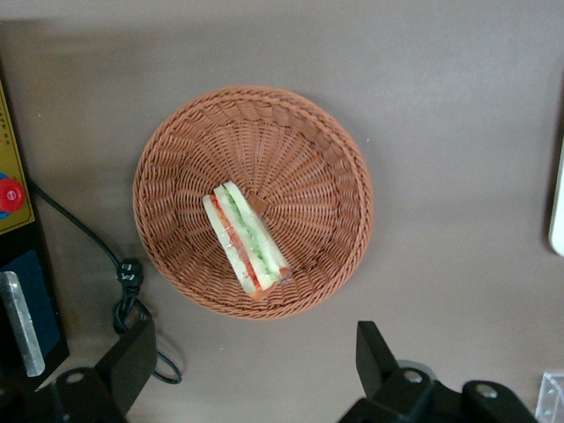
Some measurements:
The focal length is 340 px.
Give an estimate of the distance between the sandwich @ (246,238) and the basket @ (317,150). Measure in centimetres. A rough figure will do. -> 14 centimetres
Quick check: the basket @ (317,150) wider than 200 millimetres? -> yep
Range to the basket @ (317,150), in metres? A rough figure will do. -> 0.43 metres
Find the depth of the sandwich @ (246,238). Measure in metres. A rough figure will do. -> 0.39 metres
